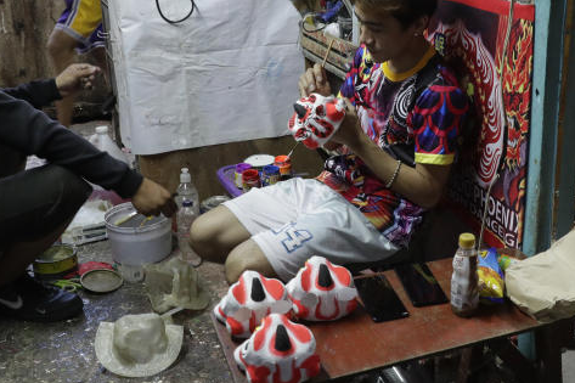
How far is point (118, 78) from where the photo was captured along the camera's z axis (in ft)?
13.3

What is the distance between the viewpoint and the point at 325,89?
281cm

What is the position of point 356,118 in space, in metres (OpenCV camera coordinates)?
(0.22, -0.24, 2.25)

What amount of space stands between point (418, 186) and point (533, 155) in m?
0.38

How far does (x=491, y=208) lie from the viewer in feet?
7.63

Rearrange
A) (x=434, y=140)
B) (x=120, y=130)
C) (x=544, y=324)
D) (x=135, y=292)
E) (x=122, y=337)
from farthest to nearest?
1. (x=120, y=130)
2. (x=135, y=292)
3. (x=122, y=337)
4. (x=434, y=140)
5. (x=544, y=324)

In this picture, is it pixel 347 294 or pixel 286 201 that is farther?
pixel 286 201

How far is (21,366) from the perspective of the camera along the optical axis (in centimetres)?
269

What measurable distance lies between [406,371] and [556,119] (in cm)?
98

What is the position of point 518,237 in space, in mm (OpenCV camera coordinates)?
(748, 151, 2227)

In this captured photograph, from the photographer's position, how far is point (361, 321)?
1.92m

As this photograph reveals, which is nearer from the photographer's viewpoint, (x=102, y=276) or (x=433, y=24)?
(x=433, y=24)

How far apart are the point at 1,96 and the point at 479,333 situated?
1.77 m

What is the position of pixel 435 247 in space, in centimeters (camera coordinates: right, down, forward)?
(57, 21, 267)

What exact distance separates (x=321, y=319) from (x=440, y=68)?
3.05 ft

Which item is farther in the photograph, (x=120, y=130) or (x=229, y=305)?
(x=120, y=130)

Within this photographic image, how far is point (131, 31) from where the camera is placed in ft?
11.8

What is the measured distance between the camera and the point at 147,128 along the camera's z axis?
3727mm

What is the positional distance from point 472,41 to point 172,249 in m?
1.84

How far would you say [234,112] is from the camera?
3845 millimetres

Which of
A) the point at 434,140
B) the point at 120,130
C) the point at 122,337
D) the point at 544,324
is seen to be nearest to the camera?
the point at 544,324

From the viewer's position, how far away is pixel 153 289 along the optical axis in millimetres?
3160

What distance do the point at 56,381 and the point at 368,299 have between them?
1227 millimetres
